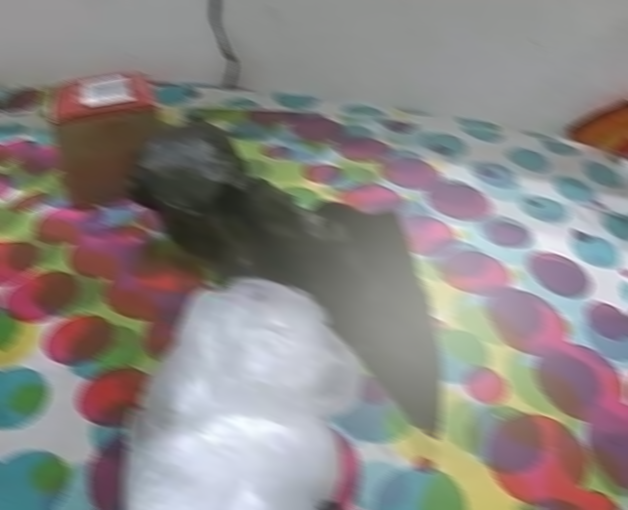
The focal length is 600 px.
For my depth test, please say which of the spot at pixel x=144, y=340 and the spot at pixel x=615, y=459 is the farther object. the spot at pixel x=144, y=340
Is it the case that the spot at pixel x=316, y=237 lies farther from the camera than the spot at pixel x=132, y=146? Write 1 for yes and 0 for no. 0
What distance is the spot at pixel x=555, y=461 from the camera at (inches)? 6.2in
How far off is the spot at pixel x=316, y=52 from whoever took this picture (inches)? 13.3in
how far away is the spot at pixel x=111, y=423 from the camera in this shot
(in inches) 6.3in
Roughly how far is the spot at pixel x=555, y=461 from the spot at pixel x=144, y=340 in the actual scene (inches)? 5.2in
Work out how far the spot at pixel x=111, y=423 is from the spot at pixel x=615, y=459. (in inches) 6.0in
